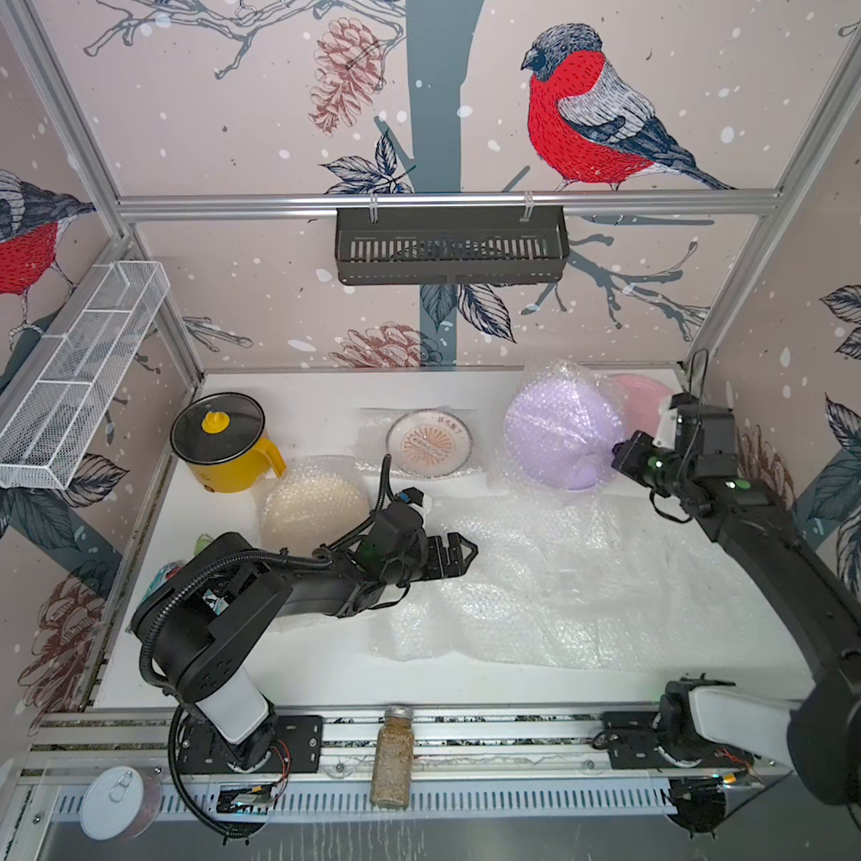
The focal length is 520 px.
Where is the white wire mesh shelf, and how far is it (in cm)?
(44, 446), 70.7 cm
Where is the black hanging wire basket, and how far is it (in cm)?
(392, 247), 108.2 cm
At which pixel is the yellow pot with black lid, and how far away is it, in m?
(219, 435), 0.953 m
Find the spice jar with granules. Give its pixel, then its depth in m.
(394, 745), 0.705 m
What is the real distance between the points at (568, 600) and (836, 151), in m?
0.860
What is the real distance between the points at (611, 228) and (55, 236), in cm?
97.5
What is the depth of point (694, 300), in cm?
113.2
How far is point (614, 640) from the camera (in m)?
0.839
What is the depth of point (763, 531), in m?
0.537
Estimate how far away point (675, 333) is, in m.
1.203
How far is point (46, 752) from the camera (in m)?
0.753
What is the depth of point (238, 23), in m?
0.767
